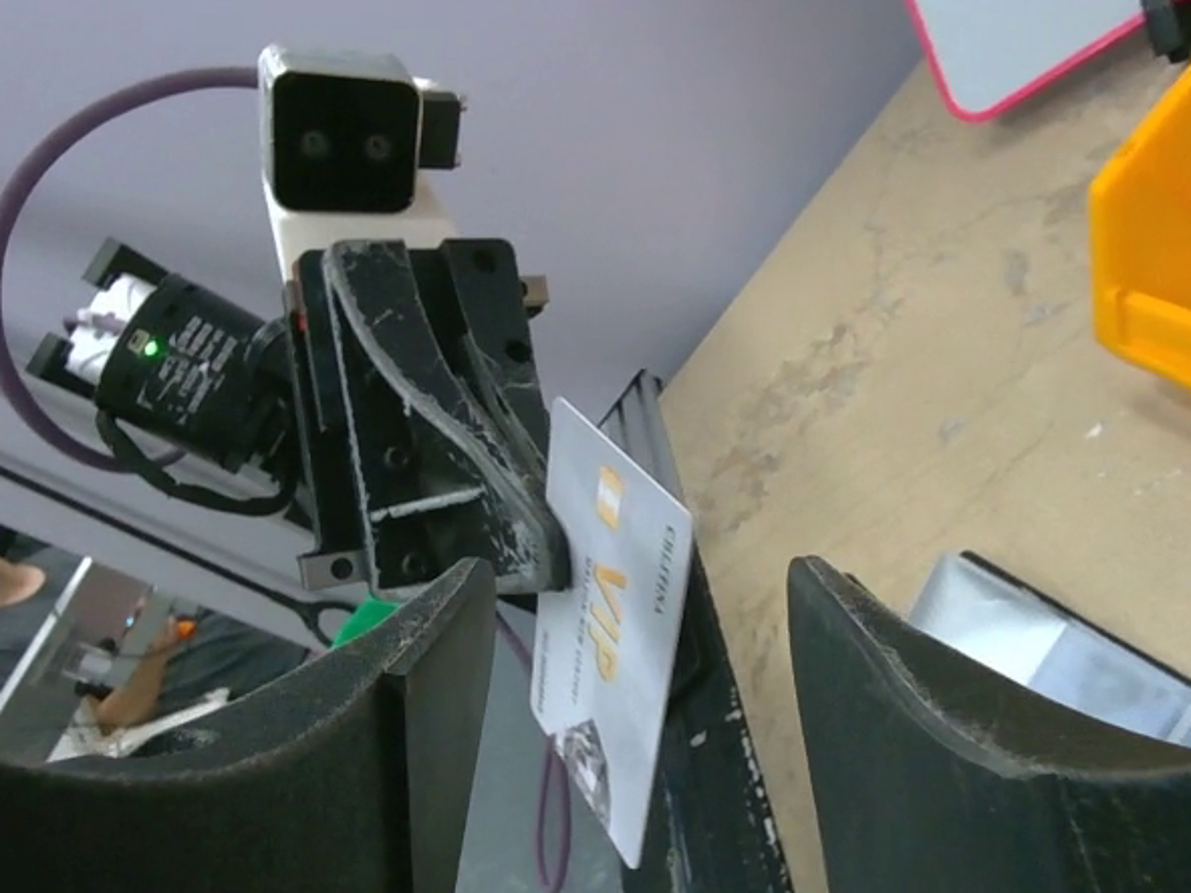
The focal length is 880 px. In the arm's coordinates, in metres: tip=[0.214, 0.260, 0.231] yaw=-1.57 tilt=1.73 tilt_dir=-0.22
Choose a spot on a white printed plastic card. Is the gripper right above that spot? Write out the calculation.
White printed plastic card: at (609, 670)
Spot straight below the gripper: (654, 577)
Offset right in the picture: about -0.030 m
Offset up in the picture: about 0.006 m, ignoring height (the point only appears below the landing spot because of the viewpoint)
Picture right, in the arm's axes = (cos(yaw), sin(yaw)) = (cos(-1.57), sin(-1.57)) = (0.001, -1.000)
Picture up, in the arm's axes = (-sin(yaw), cos(yaw)) = (1.000, 0.001)
Move = offset right * picture right + offset up * picture up = -0.030 * (0.001, -1.000) + 0.006 * (1.000, 0.001) = (0.006, 0.030) m
Target = tip + move = (0.214, 0.260) + (0.006, 0.030) = (0.220, 0.290) m
Distance to move = sqrt(0.006^2 + 0.030^2) = 0.031 m
Lined up (within 0.02 m)? 0.031 >= 0.02, so no
